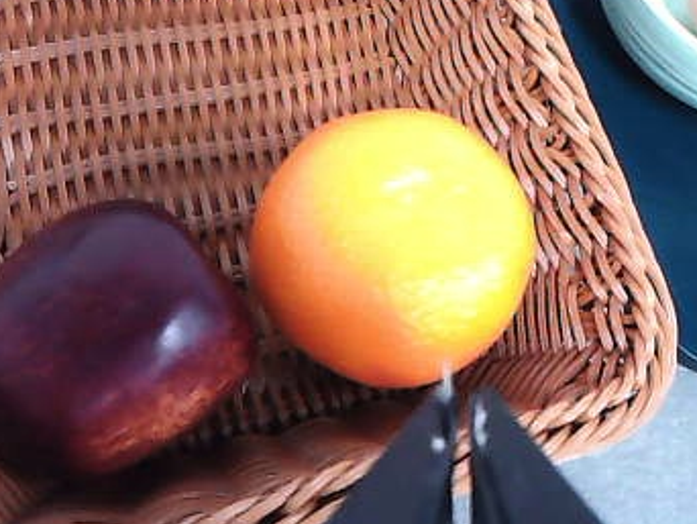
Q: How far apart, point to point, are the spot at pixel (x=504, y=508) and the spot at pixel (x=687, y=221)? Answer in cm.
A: About 25.8 centimetres apart.
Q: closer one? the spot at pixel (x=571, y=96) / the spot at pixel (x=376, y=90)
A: That's the spot at pixel (x=571, y=96).
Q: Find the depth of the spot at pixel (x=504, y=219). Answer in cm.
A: 24.0 centimetres from the camera.
